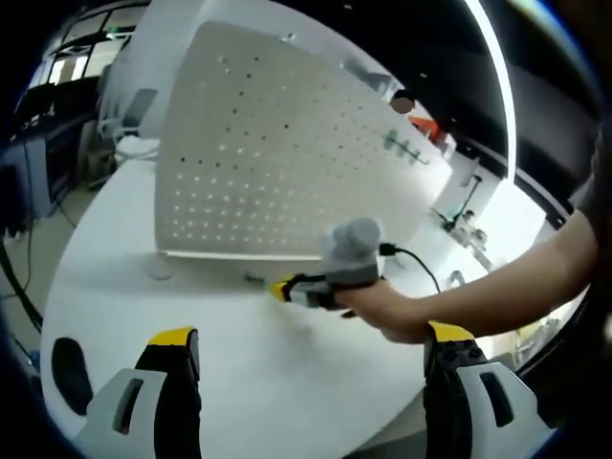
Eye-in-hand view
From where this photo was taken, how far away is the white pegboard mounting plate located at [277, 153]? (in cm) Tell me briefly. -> 28.0 centimetres, roughly.
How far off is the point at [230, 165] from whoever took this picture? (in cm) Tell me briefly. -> 26.2 centimetres or so.
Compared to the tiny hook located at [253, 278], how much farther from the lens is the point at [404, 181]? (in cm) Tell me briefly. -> About 8.7 centimetres further away.
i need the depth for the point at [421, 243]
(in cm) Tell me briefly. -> It's 96.9 centimetres away.
